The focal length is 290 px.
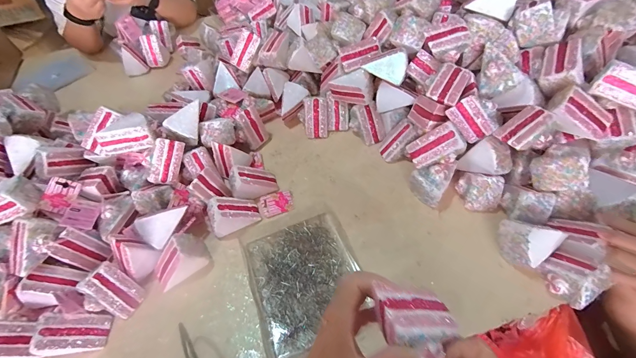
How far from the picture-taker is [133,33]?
0.957 metres

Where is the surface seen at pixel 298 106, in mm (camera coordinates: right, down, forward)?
(-46, -174, 706)

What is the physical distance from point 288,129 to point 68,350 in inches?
22.42

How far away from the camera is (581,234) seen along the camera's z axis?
46.2 centimetres

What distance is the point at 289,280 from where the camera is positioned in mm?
505

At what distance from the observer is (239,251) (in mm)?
546

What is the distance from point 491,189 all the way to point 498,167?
42 mm

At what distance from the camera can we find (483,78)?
53.2cm

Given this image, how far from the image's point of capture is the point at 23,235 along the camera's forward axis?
1.610ft

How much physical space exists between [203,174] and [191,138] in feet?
0.341

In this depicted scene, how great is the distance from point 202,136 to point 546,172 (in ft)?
2.115

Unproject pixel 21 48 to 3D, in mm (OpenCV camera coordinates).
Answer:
(-1917, -848, 1904)

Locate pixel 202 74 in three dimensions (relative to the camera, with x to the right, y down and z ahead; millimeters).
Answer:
(-290, -263, 737)

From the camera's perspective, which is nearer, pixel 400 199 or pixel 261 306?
pixel 261 306

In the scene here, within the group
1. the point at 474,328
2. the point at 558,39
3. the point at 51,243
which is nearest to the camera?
the point at 474,328

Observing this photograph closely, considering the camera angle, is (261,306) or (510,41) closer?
(261,306)

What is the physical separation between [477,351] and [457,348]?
0.015 meters

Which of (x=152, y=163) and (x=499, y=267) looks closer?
(x=499, y=267)

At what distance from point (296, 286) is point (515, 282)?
354 mm

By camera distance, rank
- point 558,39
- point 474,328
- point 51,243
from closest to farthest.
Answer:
point 474,328
point 51,243
point 558,39

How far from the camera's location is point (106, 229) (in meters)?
0.556

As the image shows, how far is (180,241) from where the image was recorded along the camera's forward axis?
50.6 cm

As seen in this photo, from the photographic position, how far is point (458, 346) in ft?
0.826
